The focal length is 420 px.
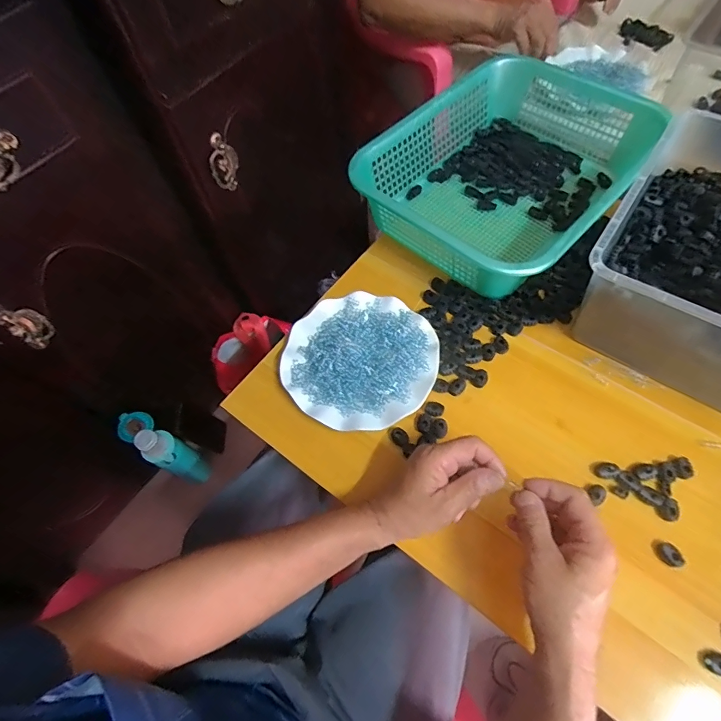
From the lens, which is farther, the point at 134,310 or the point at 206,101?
the point at 134,310

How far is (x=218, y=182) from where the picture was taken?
62.7 centimetres

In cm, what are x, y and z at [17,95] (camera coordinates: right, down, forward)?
(-33.3, -25.8, 40.5)

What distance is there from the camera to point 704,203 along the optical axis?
1.637ft

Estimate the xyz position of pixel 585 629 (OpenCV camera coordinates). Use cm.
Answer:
(16.3, 19.5, 30.2)

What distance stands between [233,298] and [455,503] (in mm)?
635

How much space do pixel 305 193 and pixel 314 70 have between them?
0.720 feet

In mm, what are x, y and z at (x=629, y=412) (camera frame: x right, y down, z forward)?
(304, 59, 469)

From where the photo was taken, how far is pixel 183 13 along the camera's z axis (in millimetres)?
473

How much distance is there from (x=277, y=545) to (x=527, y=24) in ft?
3.017

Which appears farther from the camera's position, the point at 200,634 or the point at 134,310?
the point at 134,310

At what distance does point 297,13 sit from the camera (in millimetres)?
586

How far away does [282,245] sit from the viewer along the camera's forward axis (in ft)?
2.890

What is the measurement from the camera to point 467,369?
1.646 feet

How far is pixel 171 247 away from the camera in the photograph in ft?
2.232

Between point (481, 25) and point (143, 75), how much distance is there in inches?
23.90

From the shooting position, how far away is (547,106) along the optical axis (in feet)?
2.417

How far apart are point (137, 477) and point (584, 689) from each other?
2.819 ft

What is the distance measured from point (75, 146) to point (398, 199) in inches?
16.54

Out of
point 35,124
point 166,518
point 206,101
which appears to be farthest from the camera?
point 166,518

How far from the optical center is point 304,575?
37.5cm

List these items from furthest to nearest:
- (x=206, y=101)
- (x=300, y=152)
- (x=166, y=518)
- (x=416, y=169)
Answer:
(x=166, y=518), (x=300, y=152), (x=416, y=169), (x=206, y=101)

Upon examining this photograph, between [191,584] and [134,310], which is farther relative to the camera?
[134,310]
